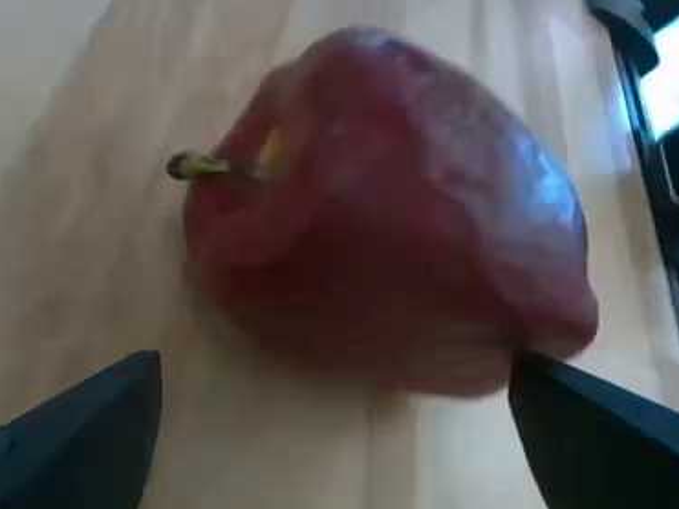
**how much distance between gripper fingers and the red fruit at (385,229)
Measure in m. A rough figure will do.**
0.03 m

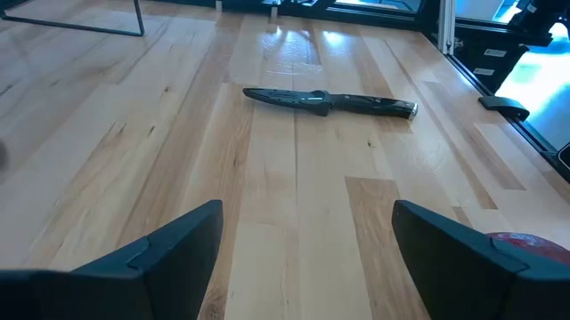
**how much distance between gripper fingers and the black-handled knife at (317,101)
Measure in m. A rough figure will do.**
0.23 m

